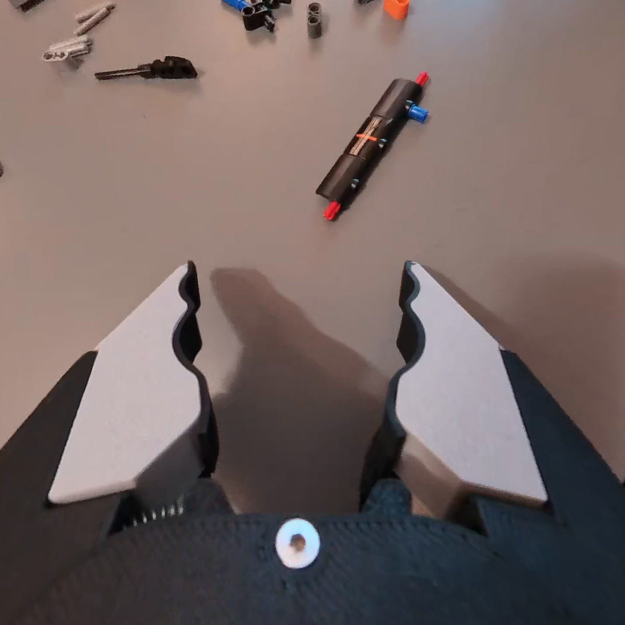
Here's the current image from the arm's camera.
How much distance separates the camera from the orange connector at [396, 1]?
Its depth is about 17.5 cm.

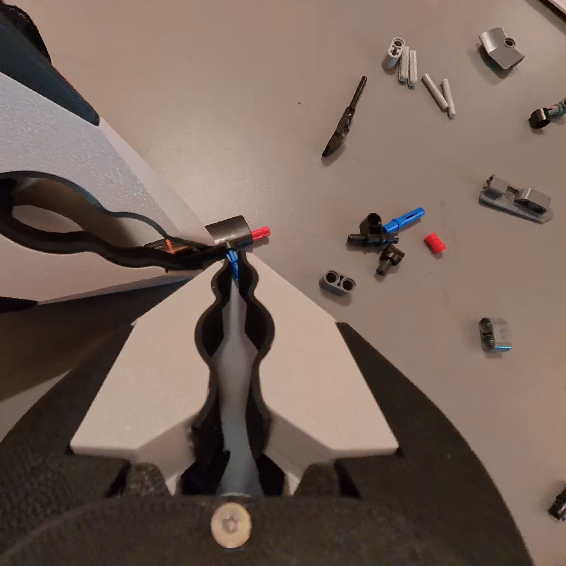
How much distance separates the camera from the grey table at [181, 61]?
Its depth is about 18.3 cm.

